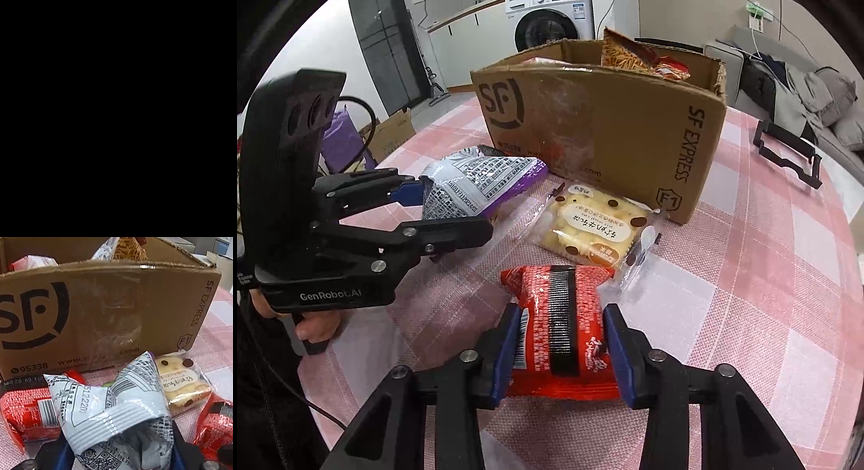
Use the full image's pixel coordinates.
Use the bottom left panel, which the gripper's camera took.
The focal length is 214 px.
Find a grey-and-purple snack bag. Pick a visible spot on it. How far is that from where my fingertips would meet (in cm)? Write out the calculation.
Where the fingertips would meet: at (121, 425), depth ~ 13.1 cm
Grey-and-purple snack bag: at (119, 415), depth ~ 8.8 cm
Ahead = object depth - fingertip depth = 8.8 - 13.1 = -4.3 cm
Right of the fingertips ~ -0.1 cm
Down from the fingertips ~ -1.6 cm
Total distance = sqrt(ahead**2 + right**2 + down**2) = sqrt((-4.3)**2 + (-0.1)**2 + (-1.6)**2) = 4.6 cm
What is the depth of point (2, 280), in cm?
12.7
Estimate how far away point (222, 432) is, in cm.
12.0
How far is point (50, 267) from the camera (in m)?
0.139
